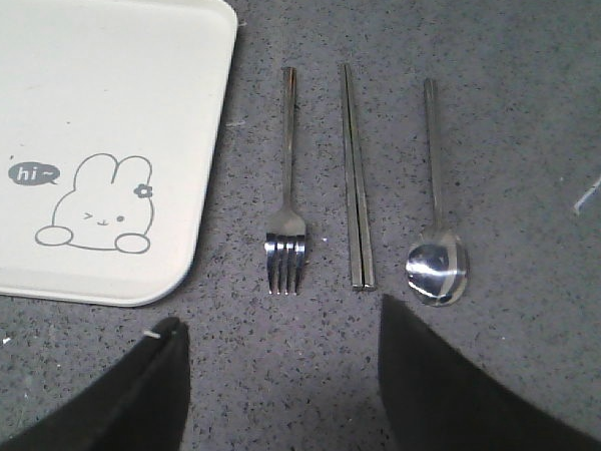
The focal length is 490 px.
* **forward fingertip travel left to the fork seen at x=288, y=192:** 20.7 cm
* **the spoon seen at x=437, y=237 side relative to gripper (left/right):** right
